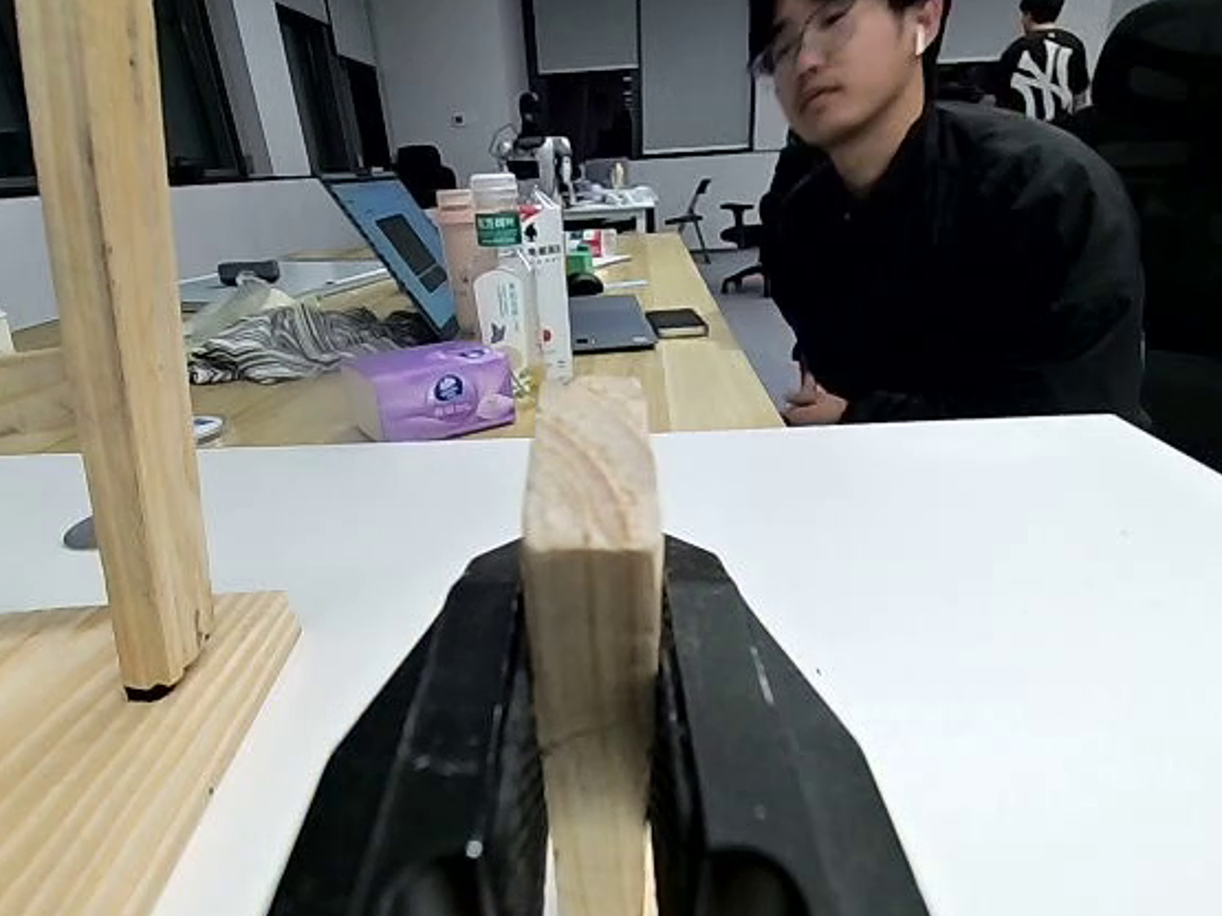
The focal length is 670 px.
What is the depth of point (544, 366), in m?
0.700
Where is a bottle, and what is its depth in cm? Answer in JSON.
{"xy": [454, 201], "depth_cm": 67.4}
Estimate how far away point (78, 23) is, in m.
0.171
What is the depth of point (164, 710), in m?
0.241
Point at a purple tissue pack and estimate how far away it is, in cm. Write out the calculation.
Pixel: (445, 388)
Edges: (351, 403), (512, 381)
Size in the image = sqrt((512 - 351)^2 + (403 - 381)^2) = 162 px
Actual size: about 14.2 cm
Depth = focal length * actual size / size in the image = 670 * 14.2 / 162 = 58.7 cm
